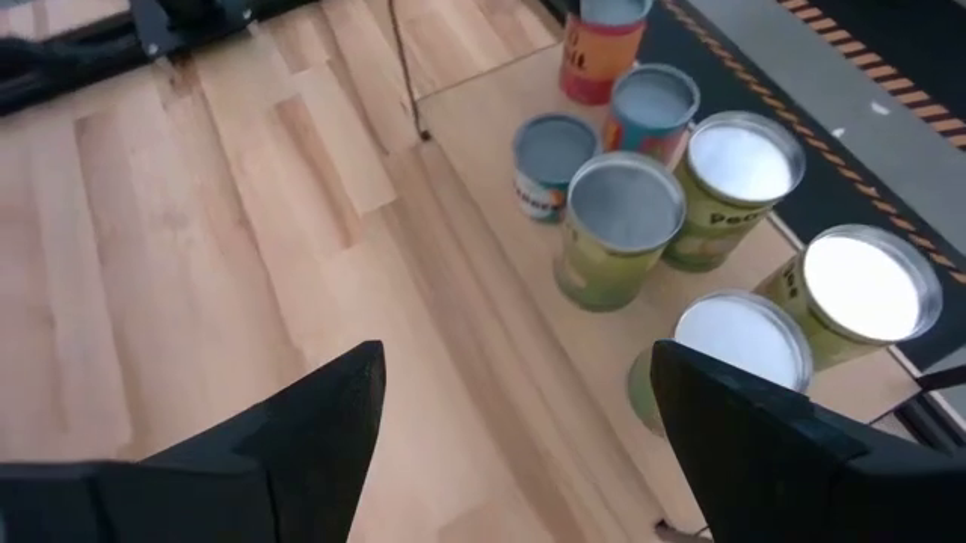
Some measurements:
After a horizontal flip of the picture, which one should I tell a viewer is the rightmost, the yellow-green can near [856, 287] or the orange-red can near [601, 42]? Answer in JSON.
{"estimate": "the orange-red can"}
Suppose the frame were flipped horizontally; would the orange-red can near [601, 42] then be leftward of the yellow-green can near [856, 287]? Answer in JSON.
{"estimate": "no"}
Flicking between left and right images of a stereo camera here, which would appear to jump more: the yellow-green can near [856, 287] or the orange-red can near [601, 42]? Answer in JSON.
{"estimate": "the yellow-green can"}
